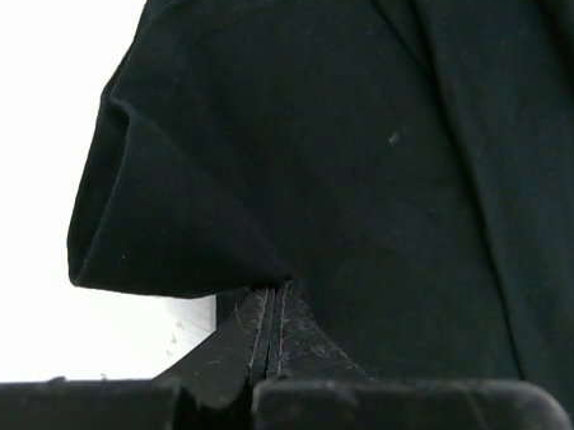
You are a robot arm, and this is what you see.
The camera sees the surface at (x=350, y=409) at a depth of 3 centimeters.
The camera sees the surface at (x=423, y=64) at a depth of 22 centimeters.
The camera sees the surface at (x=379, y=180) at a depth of 23 centimeters.
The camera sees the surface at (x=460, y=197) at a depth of 24 centimeters.
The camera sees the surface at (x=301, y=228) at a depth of 23 centimeters.
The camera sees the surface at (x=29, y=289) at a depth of 23 centimeters.
